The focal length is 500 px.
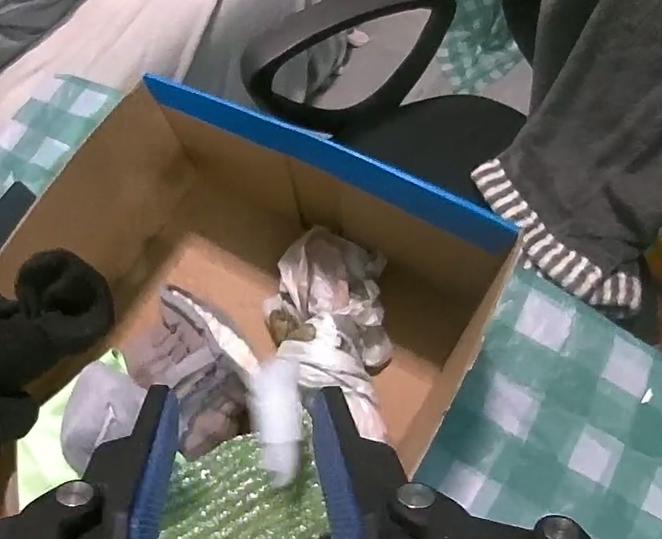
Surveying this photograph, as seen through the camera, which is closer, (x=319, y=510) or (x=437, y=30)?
(x=319, y=510)

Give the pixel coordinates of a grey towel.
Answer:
(655,22)

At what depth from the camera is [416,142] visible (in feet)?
2.034

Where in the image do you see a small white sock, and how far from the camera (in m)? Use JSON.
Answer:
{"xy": [283, 413], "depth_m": 0.197}

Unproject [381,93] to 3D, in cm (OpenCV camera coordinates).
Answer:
(7.5, -24.0, 65.3)

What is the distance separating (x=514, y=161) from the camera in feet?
1.921

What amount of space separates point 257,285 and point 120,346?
0.334 feet

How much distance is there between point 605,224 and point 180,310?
491 mm

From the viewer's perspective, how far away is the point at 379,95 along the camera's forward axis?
65.4cm

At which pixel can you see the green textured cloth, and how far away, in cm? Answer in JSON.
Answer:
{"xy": [240, 522], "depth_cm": 21.3}

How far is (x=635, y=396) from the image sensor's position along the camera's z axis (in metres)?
0.274

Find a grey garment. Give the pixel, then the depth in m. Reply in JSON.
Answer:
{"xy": [194, 349], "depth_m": 0.243}

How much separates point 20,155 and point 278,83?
31.44 inches

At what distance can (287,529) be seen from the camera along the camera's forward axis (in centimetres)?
21.0

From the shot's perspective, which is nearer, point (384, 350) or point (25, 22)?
point (384, 350)

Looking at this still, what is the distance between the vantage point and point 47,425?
0.781 feet

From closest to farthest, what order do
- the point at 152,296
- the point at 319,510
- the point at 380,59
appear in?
the point at 319,510 → the point at 152,296 → the point at 380,59

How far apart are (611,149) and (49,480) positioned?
23.71 inches

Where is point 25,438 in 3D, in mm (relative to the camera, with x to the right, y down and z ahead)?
(-176, 101, 239)

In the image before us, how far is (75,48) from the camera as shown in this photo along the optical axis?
2.605 feet

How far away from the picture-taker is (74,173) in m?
0.246
